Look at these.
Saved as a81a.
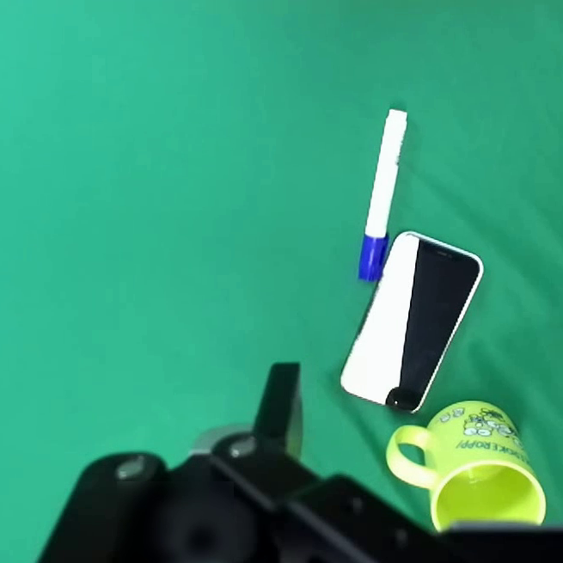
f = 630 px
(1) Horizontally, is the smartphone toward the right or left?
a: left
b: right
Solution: b
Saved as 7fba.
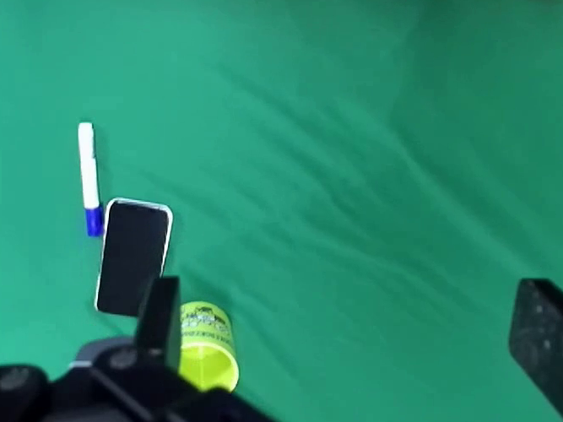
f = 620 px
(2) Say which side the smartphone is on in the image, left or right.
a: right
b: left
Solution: b
